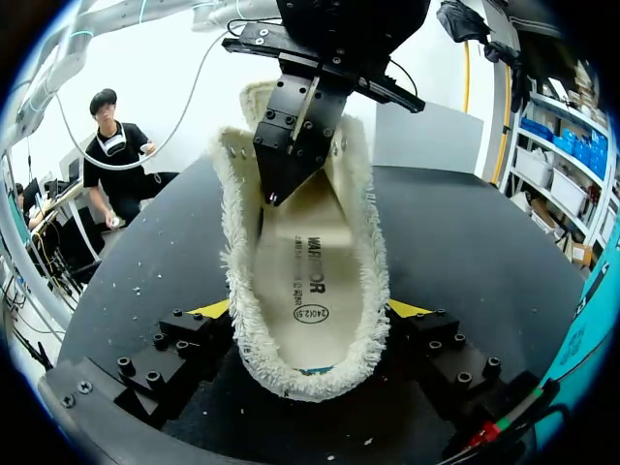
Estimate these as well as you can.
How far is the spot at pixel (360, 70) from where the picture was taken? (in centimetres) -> I'd estimate 9 cm.
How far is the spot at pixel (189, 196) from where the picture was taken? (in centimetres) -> I'd estimate 27 cm.
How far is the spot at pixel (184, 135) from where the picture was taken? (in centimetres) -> I'd estimate 129 cm.
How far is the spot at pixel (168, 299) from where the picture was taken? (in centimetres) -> I'd estimate 12 cm.
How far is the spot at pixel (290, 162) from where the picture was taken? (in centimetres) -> I'd estimate 12 cm.
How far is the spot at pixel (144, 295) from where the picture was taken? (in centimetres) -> I'd estimate 12 cm.
